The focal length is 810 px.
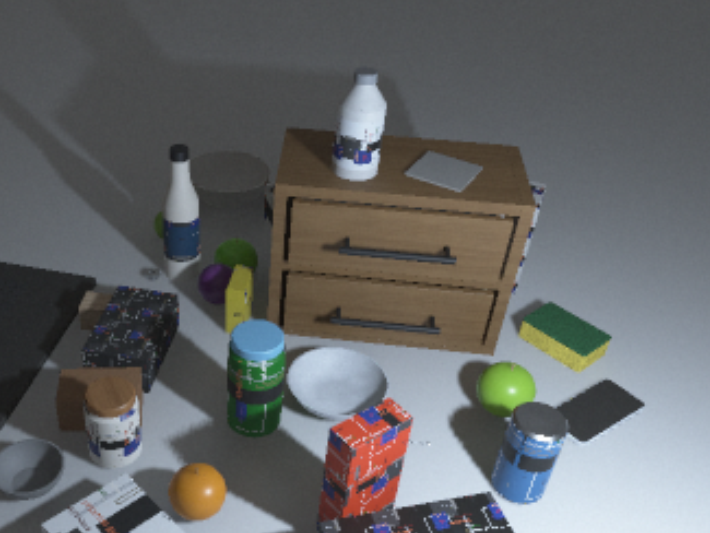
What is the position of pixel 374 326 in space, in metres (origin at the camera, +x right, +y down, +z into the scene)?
(0.028, 0.087, 1.189)

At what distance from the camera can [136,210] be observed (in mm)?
1516

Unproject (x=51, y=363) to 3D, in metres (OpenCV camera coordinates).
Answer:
(-0.446, 0.142, 1.146)

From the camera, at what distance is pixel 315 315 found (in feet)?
4.018

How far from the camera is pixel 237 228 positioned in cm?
150.1

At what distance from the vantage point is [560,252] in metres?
1.542

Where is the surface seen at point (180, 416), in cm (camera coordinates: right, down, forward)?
(-24.0, 20.6, 109.1)

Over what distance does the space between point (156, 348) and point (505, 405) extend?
1.605ft

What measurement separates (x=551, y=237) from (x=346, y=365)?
1.892 feet

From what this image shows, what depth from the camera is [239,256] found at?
132.0cm

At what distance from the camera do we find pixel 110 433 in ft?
3.142

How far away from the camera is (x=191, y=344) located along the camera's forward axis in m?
1.218

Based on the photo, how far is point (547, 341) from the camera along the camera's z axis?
50.50 inches

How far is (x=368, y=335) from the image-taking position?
1.244 metres
